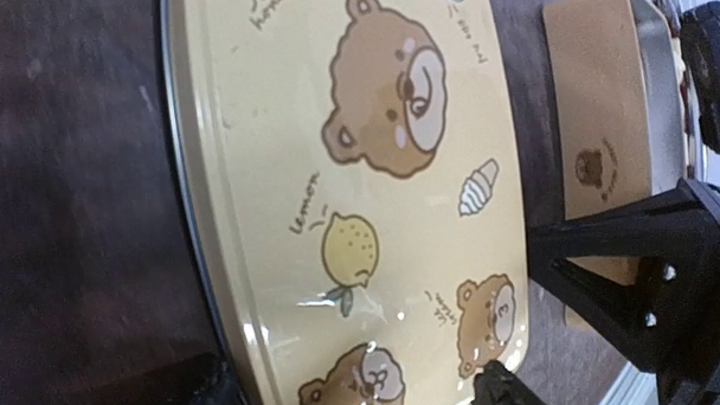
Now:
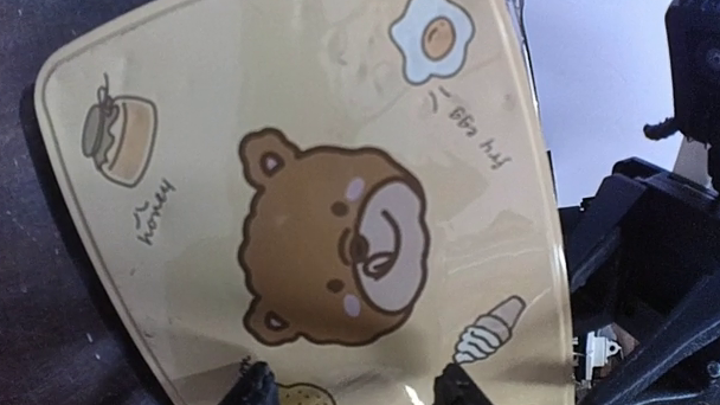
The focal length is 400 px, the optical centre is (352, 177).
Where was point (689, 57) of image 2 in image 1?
moved
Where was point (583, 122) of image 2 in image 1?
out of view
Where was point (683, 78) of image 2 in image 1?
moved
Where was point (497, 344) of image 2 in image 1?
moved
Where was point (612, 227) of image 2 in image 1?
moved
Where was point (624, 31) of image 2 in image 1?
out of view
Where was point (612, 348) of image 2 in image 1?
out of view
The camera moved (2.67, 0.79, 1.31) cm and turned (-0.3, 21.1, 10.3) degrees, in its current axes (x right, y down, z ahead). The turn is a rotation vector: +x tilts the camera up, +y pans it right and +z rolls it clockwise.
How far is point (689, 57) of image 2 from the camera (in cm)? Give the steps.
Match in image 1: it moved, so can't triangulate
Depth ≈ 9.0 cm
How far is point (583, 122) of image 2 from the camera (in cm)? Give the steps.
Match in image 1: out of view, so can't triangulate
Depth ≈ 67.9 cm
